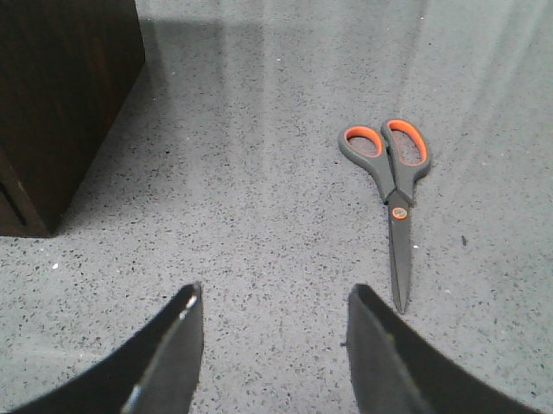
1. Taking depth into account, what's the distance between the spot at pixel (264, 352) and the spot at pixel (216, 80)? Roughly is fine. Tell me briefly.
Best guess: 30 centimetres.
2. Is the spot at pixel (339, 305) in excess of 11 centimetres from the lens? (Y/N)
Y
3. I want to know how far the spot at pixel (118, 382) is from the spot at pixel (206, 337). Roughly is fine. Tell me briefly.
Roughly 20 centimetres in a straight line.
4. depth of the spot at pixel (216, 80)
Roughly is fine. Tell me briefly.
45 centimetres, roughly.
5. Compare the depth of the spot at pixel (371, 390) and the spot at pixel (206, 287). Which is farther? Tell me briefly.
The more distant is the spot at pixel (206, 287).
6. Which is farther out, the spot at pixel (118, 382) or the spot at pixel (264, 352)? Tell me briefly.
The spot at pixel (264, 352), by depth.
7. In three-dimensional space, how far apart are the spot at pixel (371, 390) and the spot at pixel (206, 287)? Roughly is fine. Tell me briefly.
Estimated: 20 centimetres.
8. What depth would a depth sensor at the camera report for the spot at pixel (206, 337)? Roughly is fine. Tell me briefly.
Around 26 centimetres.
